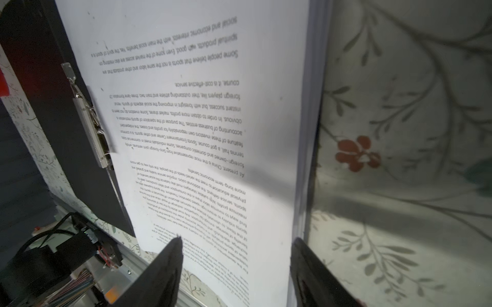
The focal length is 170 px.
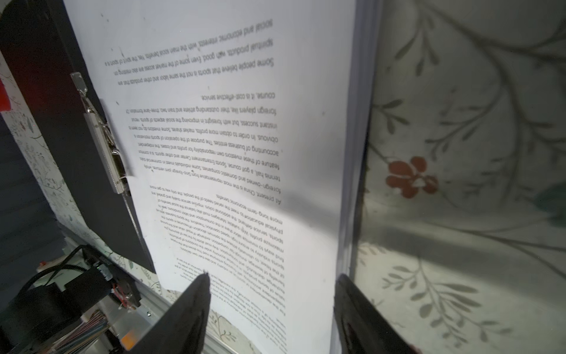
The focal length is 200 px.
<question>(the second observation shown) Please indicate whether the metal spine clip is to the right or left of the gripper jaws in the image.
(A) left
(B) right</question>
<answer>A</answer>
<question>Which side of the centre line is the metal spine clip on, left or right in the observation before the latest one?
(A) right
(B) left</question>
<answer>B</answer>
